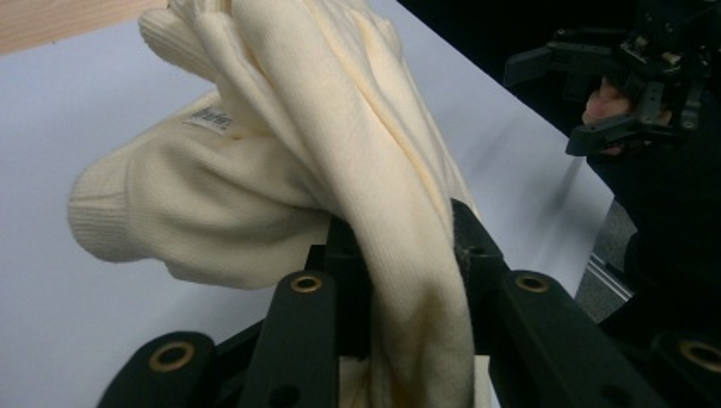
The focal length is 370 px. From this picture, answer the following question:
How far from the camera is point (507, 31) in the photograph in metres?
0.58

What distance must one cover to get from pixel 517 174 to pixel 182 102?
36.1 cm

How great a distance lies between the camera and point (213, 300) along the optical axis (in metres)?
0.25

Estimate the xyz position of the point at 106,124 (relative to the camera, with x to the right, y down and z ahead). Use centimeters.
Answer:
(-20.2, -6.3, 29.1)

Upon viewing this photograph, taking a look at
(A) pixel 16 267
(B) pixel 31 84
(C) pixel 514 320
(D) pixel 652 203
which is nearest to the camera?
(C) pixel 514 320

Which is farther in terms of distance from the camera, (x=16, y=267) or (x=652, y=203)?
(x=652, y=203)

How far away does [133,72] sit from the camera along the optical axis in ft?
1.06

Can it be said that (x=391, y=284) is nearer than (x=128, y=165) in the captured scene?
Yes

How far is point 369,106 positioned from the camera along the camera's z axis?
8.3 cm

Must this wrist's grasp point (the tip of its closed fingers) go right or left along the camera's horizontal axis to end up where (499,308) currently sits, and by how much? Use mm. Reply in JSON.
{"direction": "right", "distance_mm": 17}

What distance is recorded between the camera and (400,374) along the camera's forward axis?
7.9 cm

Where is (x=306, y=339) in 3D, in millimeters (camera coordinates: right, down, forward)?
(-8, 21, 57)

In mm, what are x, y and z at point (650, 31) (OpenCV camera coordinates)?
(213, -128, 270)

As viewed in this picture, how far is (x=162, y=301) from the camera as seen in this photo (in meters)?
0.24

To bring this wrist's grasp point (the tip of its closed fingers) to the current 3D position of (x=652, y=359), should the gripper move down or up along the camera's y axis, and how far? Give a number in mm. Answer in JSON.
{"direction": "down", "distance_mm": 18}

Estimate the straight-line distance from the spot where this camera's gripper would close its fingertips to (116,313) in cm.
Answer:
21.1

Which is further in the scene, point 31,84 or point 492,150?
point 492,150

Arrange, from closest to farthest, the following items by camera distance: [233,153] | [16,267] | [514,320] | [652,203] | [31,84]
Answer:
[514,320], [233,153], [16,267], [31,84], [652,203]

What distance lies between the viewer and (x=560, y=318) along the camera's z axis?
0.200 feet

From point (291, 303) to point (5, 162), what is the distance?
30.3 centimetres

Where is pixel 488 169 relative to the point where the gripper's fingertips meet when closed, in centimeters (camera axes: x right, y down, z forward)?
(13.6, -4.7, 30.5)

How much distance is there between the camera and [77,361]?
0.701 ft

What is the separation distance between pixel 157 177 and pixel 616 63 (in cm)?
33.5

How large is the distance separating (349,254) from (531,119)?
49.2cm

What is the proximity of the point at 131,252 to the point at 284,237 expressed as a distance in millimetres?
44

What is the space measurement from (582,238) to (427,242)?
41.0 centimetres

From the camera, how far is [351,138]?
7.6cm
